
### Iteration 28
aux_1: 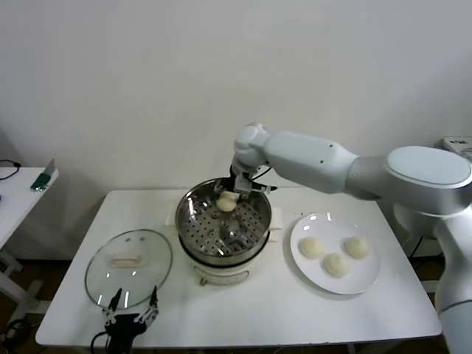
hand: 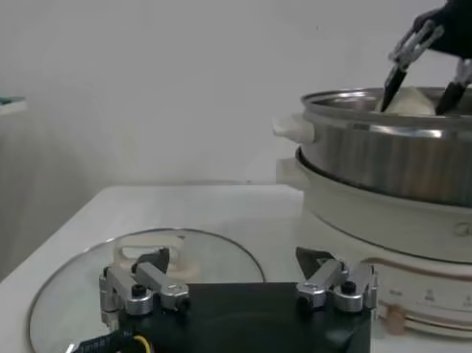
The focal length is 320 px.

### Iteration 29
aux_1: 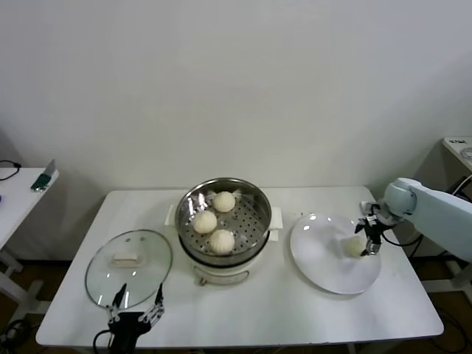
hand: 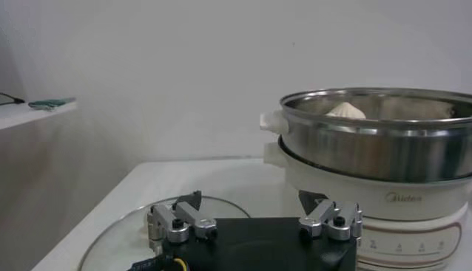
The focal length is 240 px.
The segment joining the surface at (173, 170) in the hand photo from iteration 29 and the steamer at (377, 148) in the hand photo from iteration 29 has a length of 540 mm.
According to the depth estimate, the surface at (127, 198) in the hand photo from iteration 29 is 560 mm from the camera.
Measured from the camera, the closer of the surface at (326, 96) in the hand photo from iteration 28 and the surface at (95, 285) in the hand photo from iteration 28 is the surface at (95, 285) in the hand photo from iteration 28.
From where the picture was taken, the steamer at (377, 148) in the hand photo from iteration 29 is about 278 mm away.
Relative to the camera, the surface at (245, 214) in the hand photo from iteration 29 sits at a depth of 469 mm.
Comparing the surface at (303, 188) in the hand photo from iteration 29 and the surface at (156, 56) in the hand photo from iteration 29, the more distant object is the surface at (156, 56) in the hand photo from iteration 29.
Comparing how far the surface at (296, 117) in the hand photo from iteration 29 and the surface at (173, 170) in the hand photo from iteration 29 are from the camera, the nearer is the surface at (296, 117) in the hand photo from iteration 29.
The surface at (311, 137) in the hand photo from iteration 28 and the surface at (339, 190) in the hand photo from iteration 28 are 68 mm apart.
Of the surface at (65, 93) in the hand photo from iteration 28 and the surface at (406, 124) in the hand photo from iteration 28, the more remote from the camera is the surface at (65, 93) in the hand photo from iteration 28.
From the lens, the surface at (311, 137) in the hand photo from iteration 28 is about 357 mm away.
